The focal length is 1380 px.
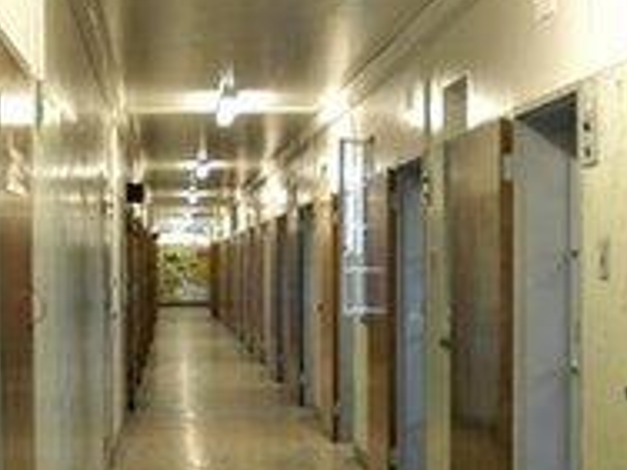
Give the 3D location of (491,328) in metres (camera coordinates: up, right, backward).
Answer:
(-0.36, 0.68, -5.30)

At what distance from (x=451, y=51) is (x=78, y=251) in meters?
1.92

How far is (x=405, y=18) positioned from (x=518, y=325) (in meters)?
2.33

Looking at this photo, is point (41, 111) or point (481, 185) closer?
point (41, 111)

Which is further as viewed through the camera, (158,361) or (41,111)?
(158,361)

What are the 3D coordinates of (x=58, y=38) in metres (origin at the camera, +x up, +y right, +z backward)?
(0.74, -0.96, -5.24)

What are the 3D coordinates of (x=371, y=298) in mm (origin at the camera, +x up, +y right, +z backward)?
(-388, 350, -8345)

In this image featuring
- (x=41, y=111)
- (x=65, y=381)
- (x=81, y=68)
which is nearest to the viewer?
(x=41, y=111)

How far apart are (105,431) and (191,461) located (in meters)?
1.04

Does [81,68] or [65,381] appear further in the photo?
[81,68]

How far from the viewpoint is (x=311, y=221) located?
12.4 m

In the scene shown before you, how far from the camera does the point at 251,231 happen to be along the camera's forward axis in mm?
19476

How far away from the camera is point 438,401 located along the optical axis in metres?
6.91

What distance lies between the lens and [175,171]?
18658 mm

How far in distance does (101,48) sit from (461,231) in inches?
103

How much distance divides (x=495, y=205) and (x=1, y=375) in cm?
239

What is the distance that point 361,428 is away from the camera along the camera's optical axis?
355 inches

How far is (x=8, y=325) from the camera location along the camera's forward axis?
11.5 ft

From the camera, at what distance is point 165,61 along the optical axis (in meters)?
8.33

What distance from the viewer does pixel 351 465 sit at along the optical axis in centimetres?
910

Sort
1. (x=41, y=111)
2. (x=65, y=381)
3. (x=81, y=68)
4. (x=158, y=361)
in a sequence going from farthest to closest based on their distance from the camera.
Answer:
1. (x=158, y=361)
2. (x=81, y=68)
3. (x=65, y=381)
4. (x=41, y=111)

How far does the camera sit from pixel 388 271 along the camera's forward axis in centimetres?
772

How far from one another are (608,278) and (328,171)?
6.62 meters
